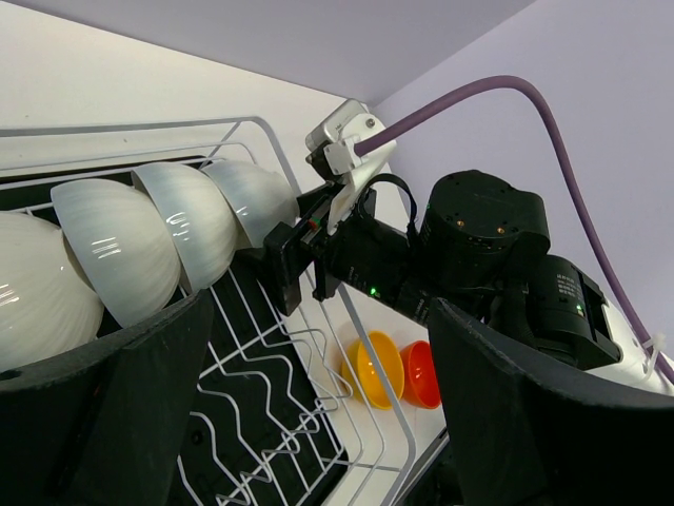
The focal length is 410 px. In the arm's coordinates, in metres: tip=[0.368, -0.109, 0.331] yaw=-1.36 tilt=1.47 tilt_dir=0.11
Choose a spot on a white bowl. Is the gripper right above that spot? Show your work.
White bowl: pixel (116, 232)
Spot straight below the gripper: (52, 411)
Offset right in the picture ≈ -0.035 m, after correcting for the viewing angle (in raw pixels, the point is right of the landing spot)
Offset up in the picture ≈ 0.090 m
Picture right, in the arm's axes = (cos(yaw), sin(yaw)) = (cos(-1.36), sin(-1.36)) = (0.209, -0.978)
Picture up, in the arm's axes = (-sin(yaw), cos(yaw)) = (0.978, 0.209)
Move = offset right × picture right + offset up × picture up = -0.035 × (0.209, -0.978) + 0.090 × (0.978, 0.209) = (0.081, 0.053) m
Goal = tip + move = (0.368, -0.109) + (0.081, 0.053) = (0.449, -0.056) m
Distance to move = √(0.081² + 0.053²) = 0.097 m
Lined up (within 0.02 m)? 0.097 ≥ 0.02, so no
